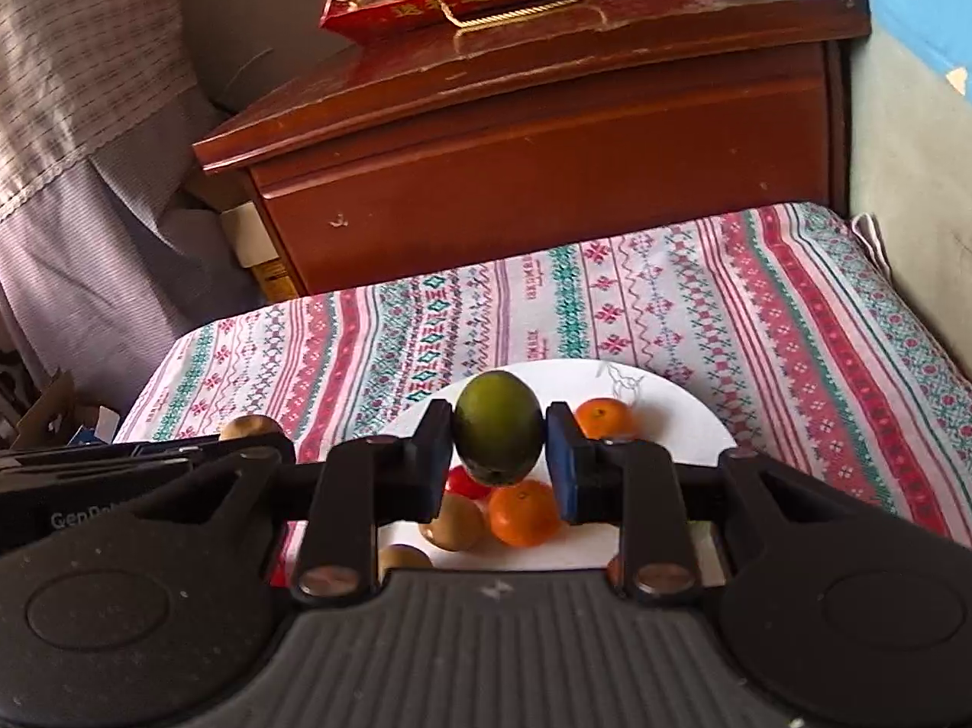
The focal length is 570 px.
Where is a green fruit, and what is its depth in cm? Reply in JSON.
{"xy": [497, 436], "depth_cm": 13.3}
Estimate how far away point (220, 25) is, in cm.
72.8
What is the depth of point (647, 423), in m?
0.266
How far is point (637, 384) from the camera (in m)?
0.284
